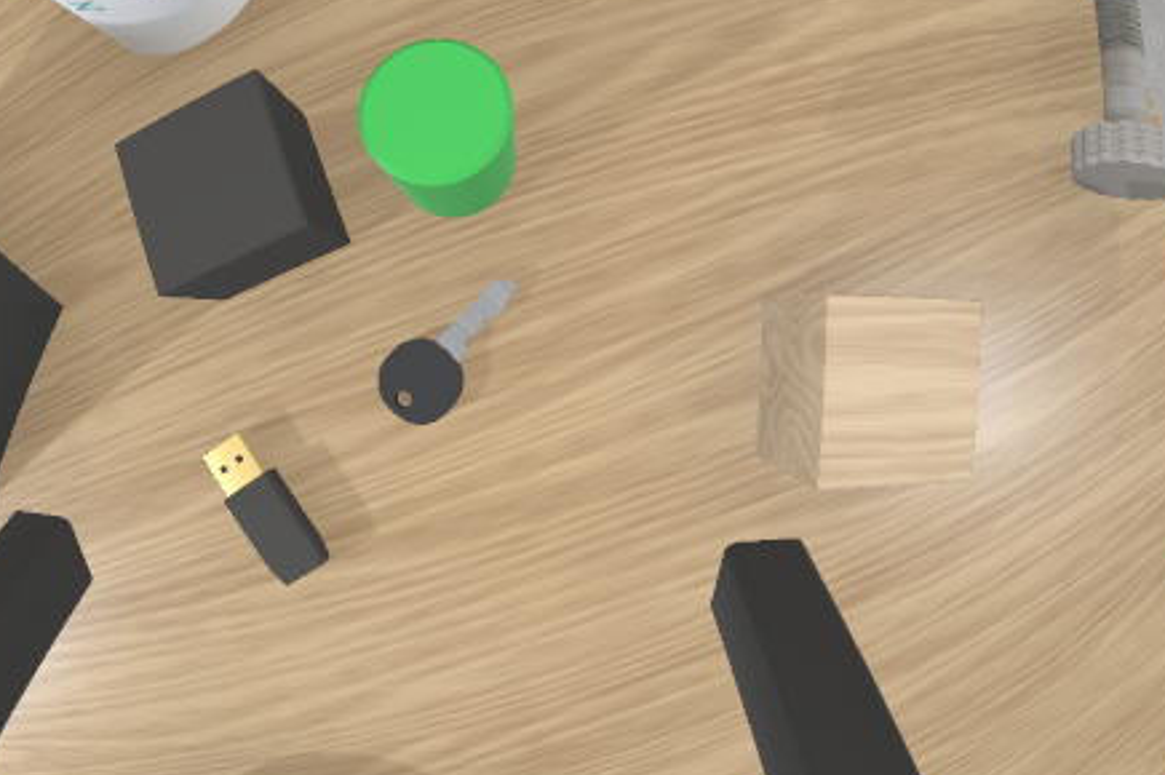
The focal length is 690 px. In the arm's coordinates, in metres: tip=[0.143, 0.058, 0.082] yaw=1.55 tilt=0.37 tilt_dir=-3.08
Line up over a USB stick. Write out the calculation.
USB stick: at (265, 511)
Where the gripper would land: (440, 465)
Gap right in the image: about -0.042 m
Gap up in the image: about -0.012 m
Image right, in the arm's axes = (cos(yaw), sin(yaw)) = (cos(1.55), sin(1.55)) = (0.021, 1.000)
Image up, in the arm's axes = (-sin(yaw), cos(yaw)) = (-1.000, 0.021)
Move = gap right * image right + gap up * image up = -0.042 * (0.021, 1.000) + (-0.012) * (-1.000, 0.021) = (0.011, -0.042) m
Target = tip + move = (0.143, 0.058) + (0.011, -0.042) = (0.154, 0.016) m
Distance to move = sqrt(0.011^2 + (-0.042)^2) = 0.043 m
Lined up before moving (within 0.02 m)? 0.043 >= 0.02, so no
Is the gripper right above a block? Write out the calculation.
Block: at (228, 191)
Where the gripper would land: (440, 465)
Gap right in the image: about -0.039 m
Gap up in the image: about 0.060 m
Image right, in the arm's axes = (cos(yaw), sin(yaw)) = (cos(1.55), sin(1.55)) = (0.021, 1.000)
Image up, in the arm's axes = (-sin(yaw), cos(yaw)) = (-1.000, 0.021)
Move = gap right * image right + gap up * image up = -0.039 * (0.021, 1.000) + 0.060 * (-1.000, 0.021) = (-0.061, -0.038) m
Target = tip + move = (0.143, 0.058) + (-0.061, -0.038) = (0.082, 0.020) m
Distance to move = sqrt((-0.061)^2 + (-0.038)^2) = 0.072 m
Lined up (within 0.02 m)? 0.072 >= 0.02, so no
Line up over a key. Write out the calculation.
Key: at (436, 362)
Where the gripper would land: (440, 465)
Gap right in the image: about -0.001 m
Gap up in the image: about 0.025 m
Image right, in the arm's axes = (cos(yaw), sin(yaw)) = (cos(1.55), sin(1.55)) = (0.021, 1.000)
Image up, in the arm's axes = (-sin(yaw), cos(yaw)) = (-1.000, 0.021)
Move = gap right * image right + gap up * image up = -0.001 * (0.021, 1.000) + 0.025 * (-1.000, 0.021) = (-0.025, 0.000) m
Target = tip + move = (0.143, 0.058) + (-0.025, 0.000) = (0.118, 0.058) m
Distance to move = sqrt((-0.025)^2 + 0.000^2) = 0.025 m
Lined up before moving (within 0.02 m)? 0.025 >= 0.02, so no
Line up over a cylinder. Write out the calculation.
Cylinder: at (442, 126)
Where the gripper would land: (440, 465)
Gap right in the image: about 0.005 m
Gap up in the image: about 0.070 m
Image right, in the arm's axes = (cos(yaw), sin(yaw)) = (cos(1.55), sin(1.55)) = (0.021, 1.000)
Image up, in the arm's axes = (-sin(yaw), cos(yaw)) = (-1.000, 0.021)
Move = gap right * image right + gap up * image up = 0.005 * (0.021, 1.000) + 0.070 * (-1.000, 0.021) = (-0.070, 0.006) m
Target = tip + move = (0.143, 0.058) + (-0.070, 0.006) = (0.073, 0.064) m
Distance to move = sqrt((-0.070)^2 + 0.006^2) = 0.070 m
Lined up before moving (within 0.02 m)? 0.070 >= 0.02, so no
